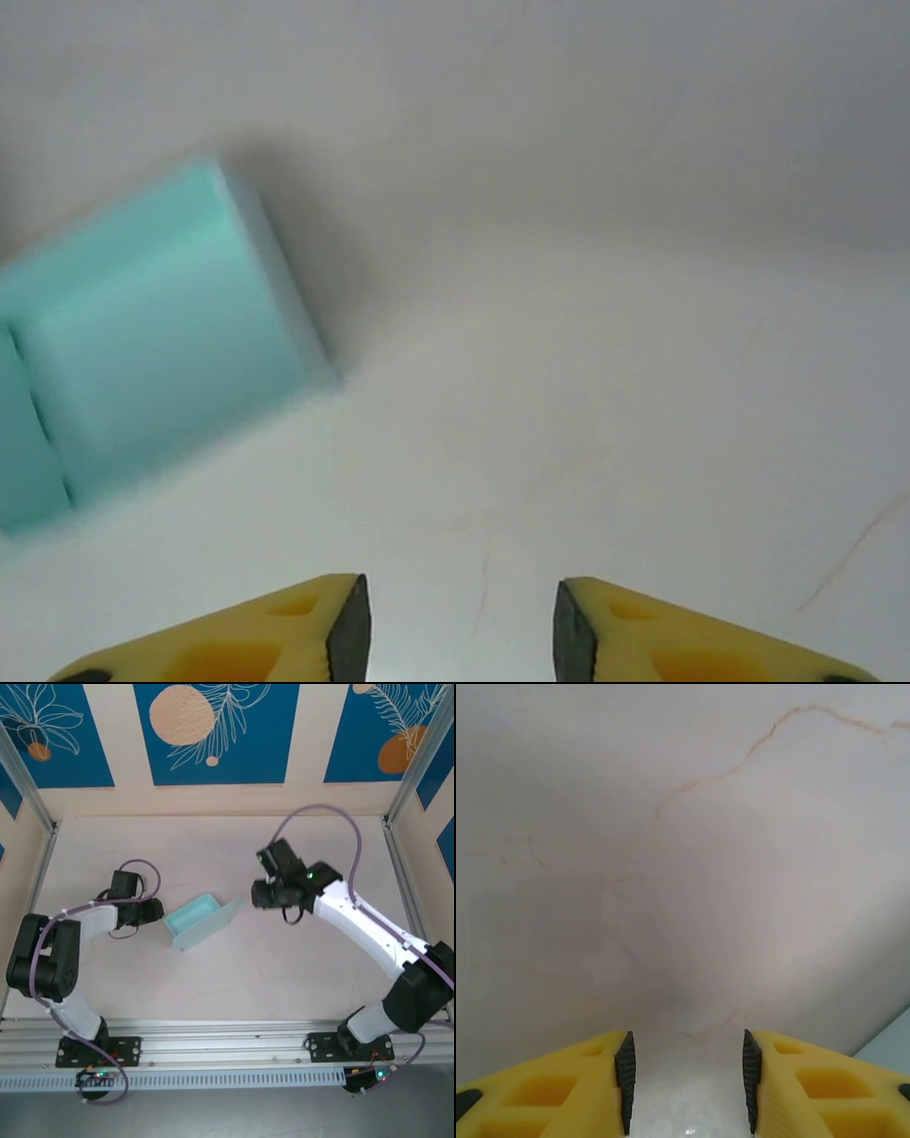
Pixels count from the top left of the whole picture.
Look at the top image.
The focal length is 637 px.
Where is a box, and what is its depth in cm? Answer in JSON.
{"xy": [135, 356], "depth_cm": 30.3}
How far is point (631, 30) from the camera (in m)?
0.275
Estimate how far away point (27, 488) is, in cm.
29.0
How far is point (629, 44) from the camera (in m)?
0.275
